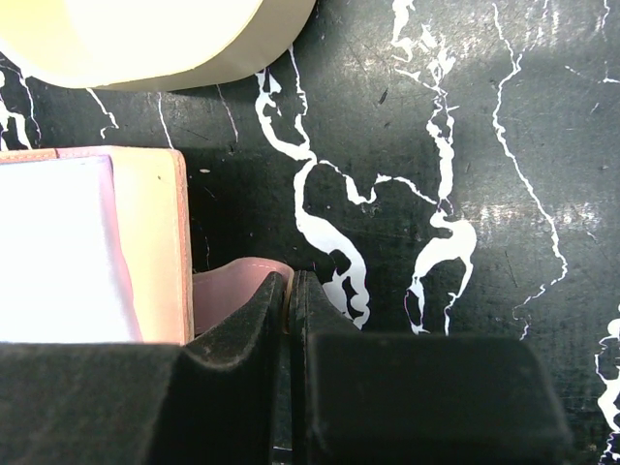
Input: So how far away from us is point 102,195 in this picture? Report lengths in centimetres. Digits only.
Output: 15.5
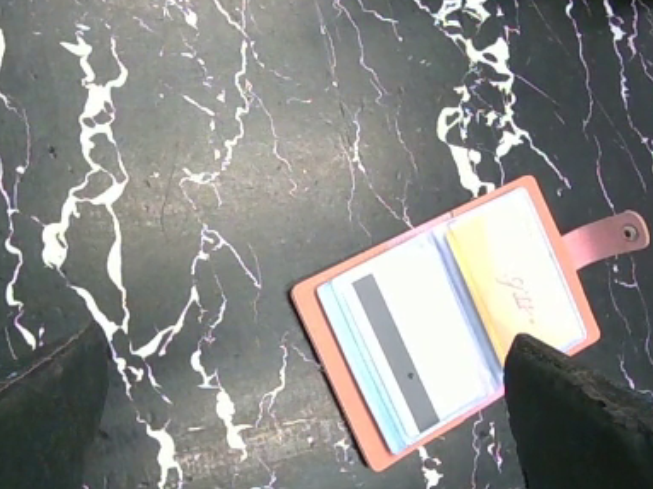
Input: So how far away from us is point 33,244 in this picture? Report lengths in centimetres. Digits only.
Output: 30.2
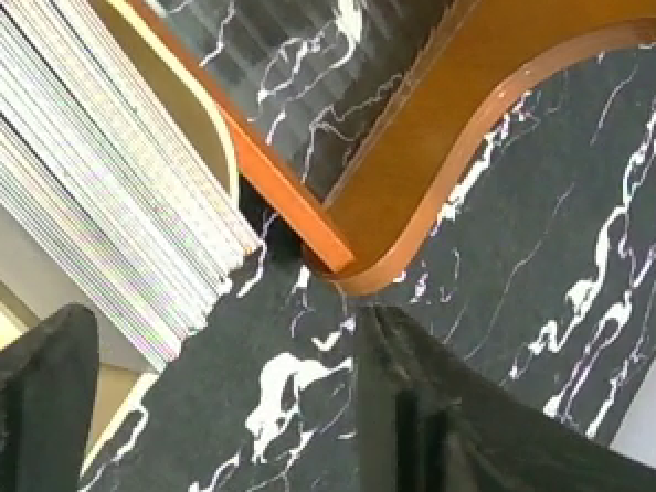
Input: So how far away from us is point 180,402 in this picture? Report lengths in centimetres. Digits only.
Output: 28.0
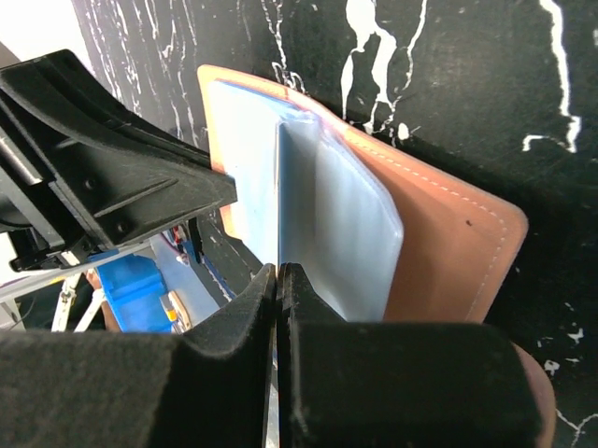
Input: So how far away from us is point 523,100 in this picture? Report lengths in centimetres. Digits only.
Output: 7.6
